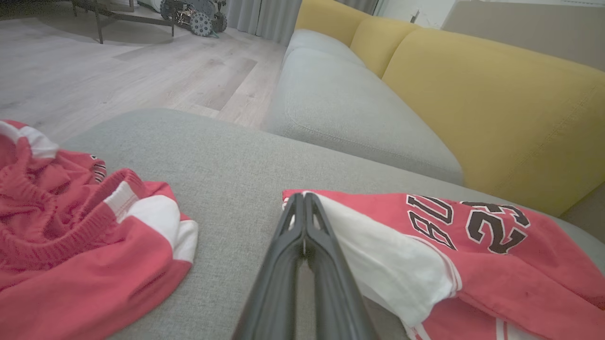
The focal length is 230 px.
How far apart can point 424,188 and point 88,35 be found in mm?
2147

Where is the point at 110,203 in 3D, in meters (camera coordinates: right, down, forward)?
(-0.134, 0.016, 0.158)

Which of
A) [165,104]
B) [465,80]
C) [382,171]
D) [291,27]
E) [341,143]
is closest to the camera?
[382,171]

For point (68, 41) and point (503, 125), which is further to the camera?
point (68, 41)

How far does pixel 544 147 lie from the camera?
1.739 ft

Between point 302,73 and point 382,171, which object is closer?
point 382,171

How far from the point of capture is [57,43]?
1223 mm

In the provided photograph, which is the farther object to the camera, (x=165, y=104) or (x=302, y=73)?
(x=165, y=104)

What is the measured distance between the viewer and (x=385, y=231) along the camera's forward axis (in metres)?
0.13

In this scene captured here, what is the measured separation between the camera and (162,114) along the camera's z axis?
0.36 metres

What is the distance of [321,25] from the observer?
2369 mm

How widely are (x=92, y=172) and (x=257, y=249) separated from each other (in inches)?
6.42

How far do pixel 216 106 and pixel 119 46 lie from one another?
895 millimetres

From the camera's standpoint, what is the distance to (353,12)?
2.32 m

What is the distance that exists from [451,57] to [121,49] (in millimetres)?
1841

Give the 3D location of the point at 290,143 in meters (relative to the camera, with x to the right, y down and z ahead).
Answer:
(-0.019, -0.063, 0.395)

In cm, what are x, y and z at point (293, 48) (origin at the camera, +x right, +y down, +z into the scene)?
(-5.3, -82.4, 143.5)

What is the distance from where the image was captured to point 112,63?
1231 millimetres

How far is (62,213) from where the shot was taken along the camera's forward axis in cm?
15.7

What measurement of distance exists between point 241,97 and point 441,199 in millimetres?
1339

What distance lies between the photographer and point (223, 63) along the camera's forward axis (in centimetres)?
179.6

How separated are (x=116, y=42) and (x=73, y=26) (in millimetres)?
373

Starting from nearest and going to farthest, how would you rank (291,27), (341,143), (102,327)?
1. (102,327)
2. (341,143)
3. (291,27)
